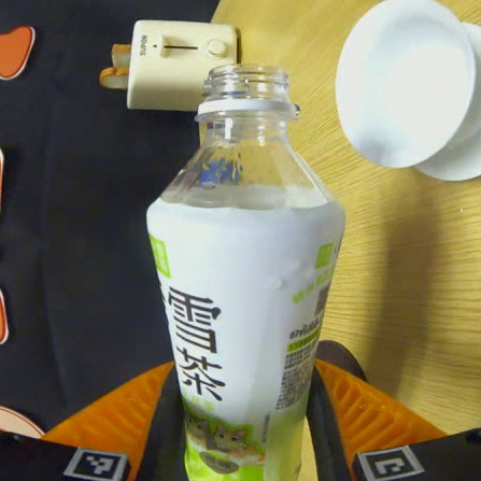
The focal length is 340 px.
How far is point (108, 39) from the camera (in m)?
0.54
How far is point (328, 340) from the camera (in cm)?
24.5
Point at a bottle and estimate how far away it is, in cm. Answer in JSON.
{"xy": [246, 216], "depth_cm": 7.5}
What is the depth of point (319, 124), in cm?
25.0
